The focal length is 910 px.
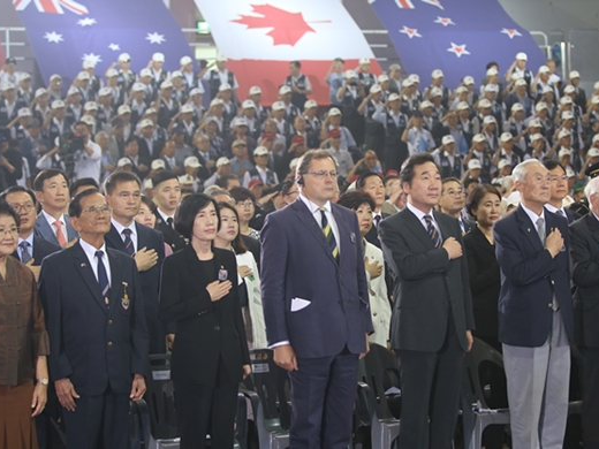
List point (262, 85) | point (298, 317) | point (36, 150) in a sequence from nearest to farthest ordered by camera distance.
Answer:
point (298, 317)
point (36, 150)
point (262, 85)

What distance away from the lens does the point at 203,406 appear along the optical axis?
162 inches

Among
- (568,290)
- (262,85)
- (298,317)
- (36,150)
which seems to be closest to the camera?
(298,317)

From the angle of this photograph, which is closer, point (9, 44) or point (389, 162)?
point (389, 162)

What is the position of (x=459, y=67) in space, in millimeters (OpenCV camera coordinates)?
(2853, -2813, 16150)

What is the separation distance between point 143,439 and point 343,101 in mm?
10165

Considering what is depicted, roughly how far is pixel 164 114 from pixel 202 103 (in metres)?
1.27

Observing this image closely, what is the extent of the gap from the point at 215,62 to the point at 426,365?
1108 cm

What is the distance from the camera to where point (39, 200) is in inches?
225

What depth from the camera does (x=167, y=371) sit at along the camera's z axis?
15.1ft

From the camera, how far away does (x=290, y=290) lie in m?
4.05

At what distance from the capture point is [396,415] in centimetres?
492

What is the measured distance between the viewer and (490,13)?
57.3ft

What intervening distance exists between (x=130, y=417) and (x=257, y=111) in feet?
31.8

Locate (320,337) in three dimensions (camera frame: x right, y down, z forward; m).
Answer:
(0.09, 0.49, 3.95)

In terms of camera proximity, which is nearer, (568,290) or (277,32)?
(568,290)

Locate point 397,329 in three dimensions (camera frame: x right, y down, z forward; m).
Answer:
(0.48, 0.52, 4.44)

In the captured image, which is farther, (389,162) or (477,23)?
(477,23)

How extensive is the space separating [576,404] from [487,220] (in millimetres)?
1231

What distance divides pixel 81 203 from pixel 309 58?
12.1m

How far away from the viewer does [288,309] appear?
404 centimetres

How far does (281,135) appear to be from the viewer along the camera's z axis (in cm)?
1282

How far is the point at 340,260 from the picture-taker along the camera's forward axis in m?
4.10
